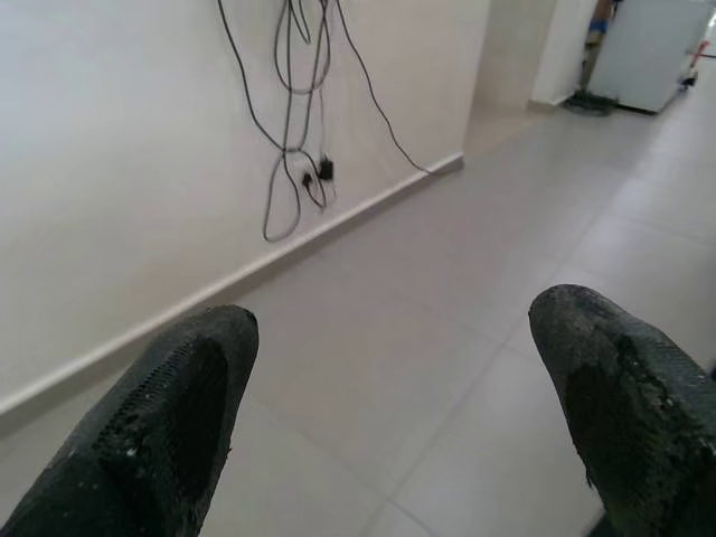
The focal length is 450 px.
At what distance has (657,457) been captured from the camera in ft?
0.204

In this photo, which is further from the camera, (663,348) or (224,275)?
(224,275)

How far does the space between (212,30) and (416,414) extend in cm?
84.6

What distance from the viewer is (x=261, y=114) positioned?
1.002m

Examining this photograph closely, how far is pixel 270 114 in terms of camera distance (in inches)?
40.18

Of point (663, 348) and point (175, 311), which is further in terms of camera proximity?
point (175, 311)

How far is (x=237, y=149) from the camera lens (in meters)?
0.991

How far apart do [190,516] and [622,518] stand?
6.8 centimetres

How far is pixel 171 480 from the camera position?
0.065 m

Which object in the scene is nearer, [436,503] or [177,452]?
[177,452]

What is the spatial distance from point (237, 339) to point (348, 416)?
864 mm

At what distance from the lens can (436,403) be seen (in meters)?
0.930

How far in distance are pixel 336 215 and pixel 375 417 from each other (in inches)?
26.20

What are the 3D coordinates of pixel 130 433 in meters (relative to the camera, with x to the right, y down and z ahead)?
(-0.031, 0.022, 0.059)

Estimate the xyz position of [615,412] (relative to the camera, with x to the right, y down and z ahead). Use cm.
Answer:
(4.0, 2.3, 7.0)

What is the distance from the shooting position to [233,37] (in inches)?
34.22

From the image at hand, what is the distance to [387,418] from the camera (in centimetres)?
90.0

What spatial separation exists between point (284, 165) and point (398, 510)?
806mm

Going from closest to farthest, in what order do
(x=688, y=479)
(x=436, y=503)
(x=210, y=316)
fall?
1. (x=688, y=479)
2. (x=210, y=316)
3. (x=436, y=503)

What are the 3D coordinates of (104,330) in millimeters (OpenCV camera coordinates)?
(-535, 130, 927)

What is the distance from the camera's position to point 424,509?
78.2 centimetres

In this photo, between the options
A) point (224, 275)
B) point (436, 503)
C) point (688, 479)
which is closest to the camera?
point (688, 479)

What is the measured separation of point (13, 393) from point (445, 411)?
2.744 feet
